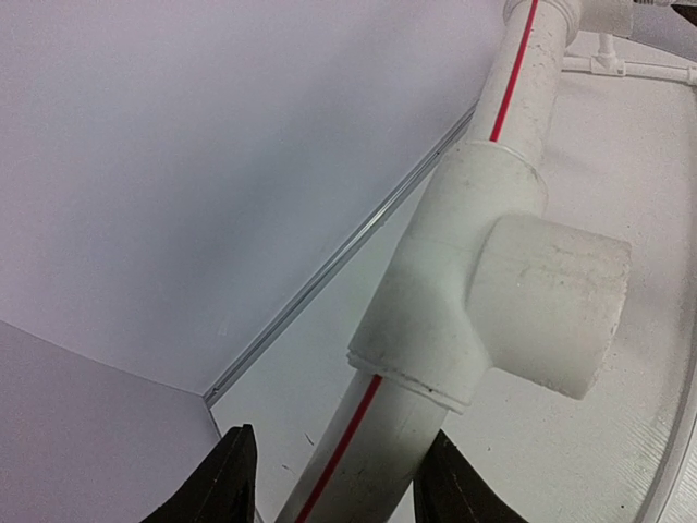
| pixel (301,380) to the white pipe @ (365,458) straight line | 51.6 centimetres |
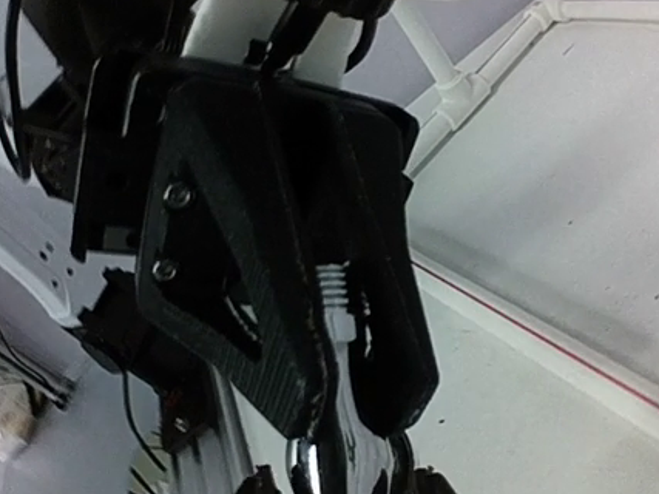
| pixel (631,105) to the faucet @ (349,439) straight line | 45.3 centimetres |
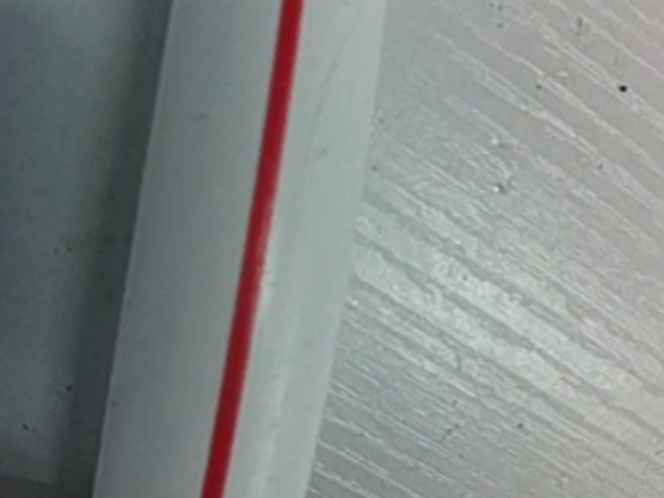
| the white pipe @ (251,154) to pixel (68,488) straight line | 5.3 centimetres |
